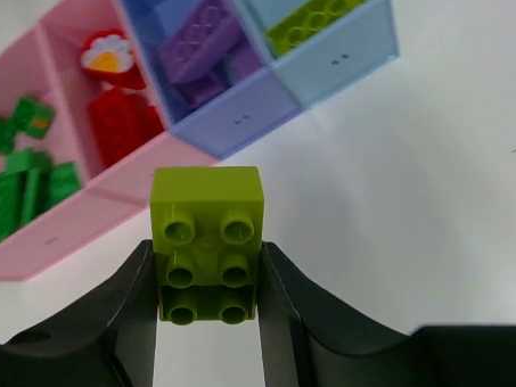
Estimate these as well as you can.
**Question:** Before I do anything, I need to know how wide the purple lego at (x=210, y=32) is. Tell me briefly.
**Answer:** 0.037m

**Question:** Tell me the width of the yellow-green lego at (x=206, y=210) in the real world. Tell me briefly.
**Answer:** Probably around 0.030m.

**Question:** Need the closer of the purple lego at (x=210, y=32) and the yellow-green lego at (x=206, y=210) to the camera. Tell me briefly.
**Answer:** That's the yellow-green lego.

